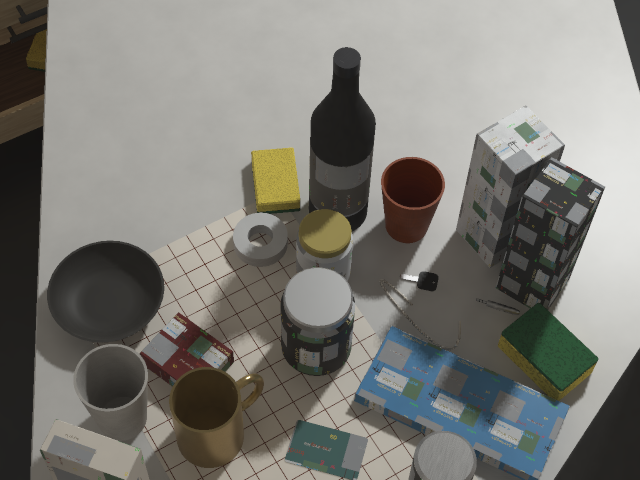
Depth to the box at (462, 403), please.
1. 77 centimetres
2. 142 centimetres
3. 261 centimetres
2
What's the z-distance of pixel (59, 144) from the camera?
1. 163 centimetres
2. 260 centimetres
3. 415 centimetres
1
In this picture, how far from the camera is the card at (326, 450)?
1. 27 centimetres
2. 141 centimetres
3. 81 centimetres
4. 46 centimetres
2
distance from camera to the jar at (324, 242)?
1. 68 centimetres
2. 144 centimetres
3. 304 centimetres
2
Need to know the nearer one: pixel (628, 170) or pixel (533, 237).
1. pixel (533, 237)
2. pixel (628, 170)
1
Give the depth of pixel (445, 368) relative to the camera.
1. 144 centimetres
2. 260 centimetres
1
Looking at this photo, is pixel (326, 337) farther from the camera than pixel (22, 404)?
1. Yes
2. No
2
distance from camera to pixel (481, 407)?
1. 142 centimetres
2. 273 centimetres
1
